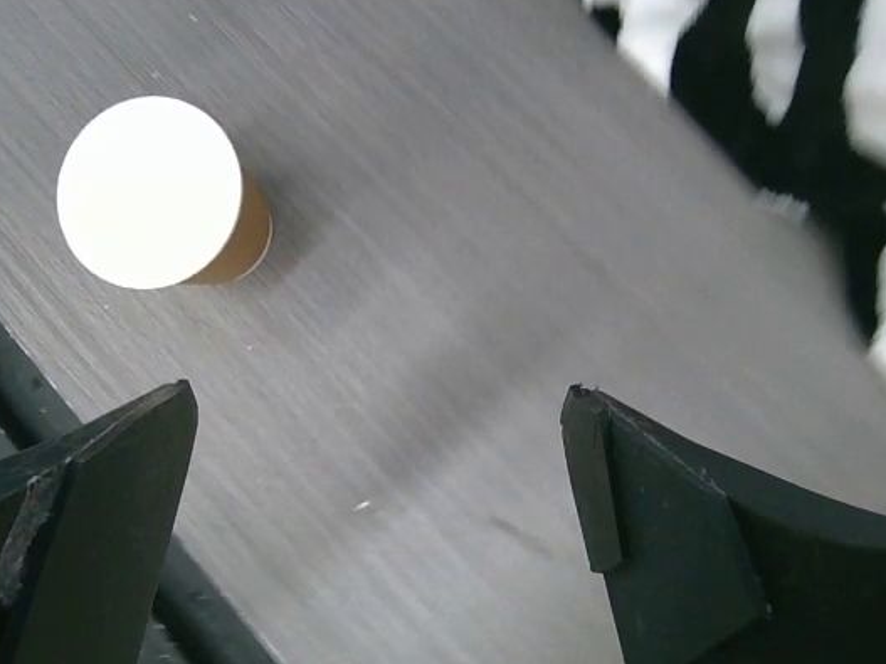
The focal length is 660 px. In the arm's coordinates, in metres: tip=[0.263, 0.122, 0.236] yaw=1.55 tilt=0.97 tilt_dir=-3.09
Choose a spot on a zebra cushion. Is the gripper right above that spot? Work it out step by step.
Zebra cushion: at (782, 32)
Where the gripper would land: (425, 397)
Error right in the image ≈ 0.162 m
Error up in the image ≈ 0.161 m
Image right, in the arm's axes = (cos(yaw), sin(yaw)) = (cos(1.55), sin(1.55)) = (0.021, 1.000)
Image up, in the arm's axes = (-sin(yaw), cos(yaw)) = (-1.000, 0.021)
Move = error right × image right + error up × image up = 0.162 × (0.021, 1.000) + 0.161 × (-1.000, 0.021) = (-0.158, 0.165) m
Target = tip + move = (0.263, 0.122) + (-0.158, 0.165) = (0.105, 0.287) m
Distance to move = √((-0.158)² + 0.165²) = 0.228 m
Lined up (within 0.02 m)? 0.228 ≥ 0.02, so no
